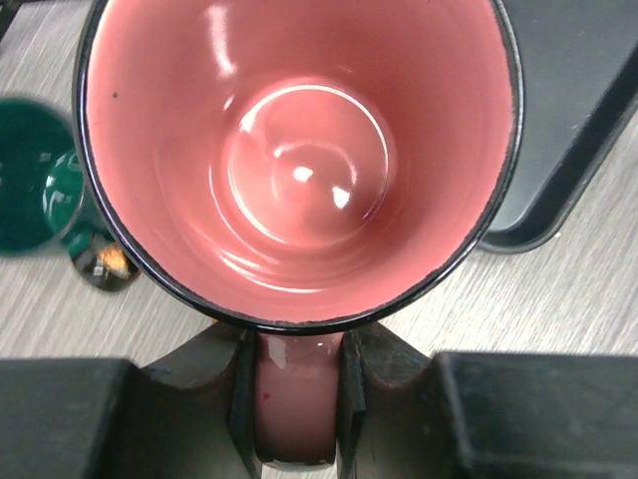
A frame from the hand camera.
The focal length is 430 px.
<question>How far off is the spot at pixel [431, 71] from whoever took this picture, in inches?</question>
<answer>About 4.0in</answer>
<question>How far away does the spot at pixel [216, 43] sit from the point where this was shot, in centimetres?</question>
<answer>About 10.4cm</answer>
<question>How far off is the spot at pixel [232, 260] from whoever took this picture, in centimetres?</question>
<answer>About 10.9cm</answer>
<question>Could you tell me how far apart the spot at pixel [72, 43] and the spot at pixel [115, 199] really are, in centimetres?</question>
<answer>About 31.9cm</answer>
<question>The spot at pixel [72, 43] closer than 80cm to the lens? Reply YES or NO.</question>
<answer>YES</answer>
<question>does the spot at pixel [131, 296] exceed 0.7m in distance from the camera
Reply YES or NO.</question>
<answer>NO</answer>
